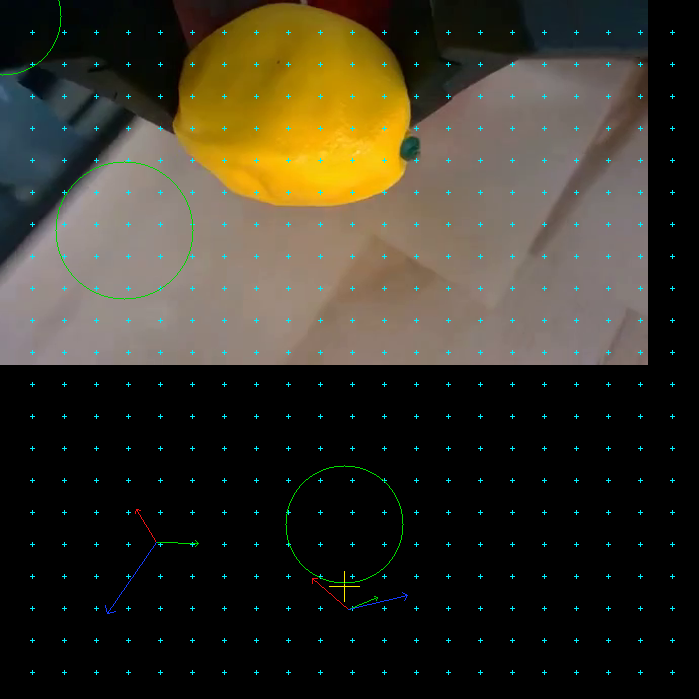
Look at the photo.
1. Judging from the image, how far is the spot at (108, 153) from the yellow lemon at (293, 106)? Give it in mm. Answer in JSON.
{"answer_mm": 142}
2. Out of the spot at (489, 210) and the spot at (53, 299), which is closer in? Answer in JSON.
{"answer": "spot at (489, 210)"}
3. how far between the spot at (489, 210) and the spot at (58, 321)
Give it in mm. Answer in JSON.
{"answer_mm": 178}
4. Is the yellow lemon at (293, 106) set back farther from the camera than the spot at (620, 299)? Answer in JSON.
{"answer": false}
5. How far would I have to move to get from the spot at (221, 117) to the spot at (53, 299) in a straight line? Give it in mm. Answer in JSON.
{"answer_mm": 134}
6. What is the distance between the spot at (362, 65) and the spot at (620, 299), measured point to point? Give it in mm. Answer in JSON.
{"answer_mm": 99}
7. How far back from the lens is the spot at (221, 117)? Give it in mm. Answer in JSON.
{"answer_mm": 74}
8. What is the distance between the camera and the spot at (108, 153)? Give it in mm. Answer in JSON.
{"answer_mm": 167}
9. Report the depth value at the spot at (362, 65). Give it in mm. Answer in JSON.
{"answer_mm": 73}
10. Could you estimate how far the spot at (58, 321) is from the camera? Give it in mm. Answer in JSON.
{"answer_mm": 137}
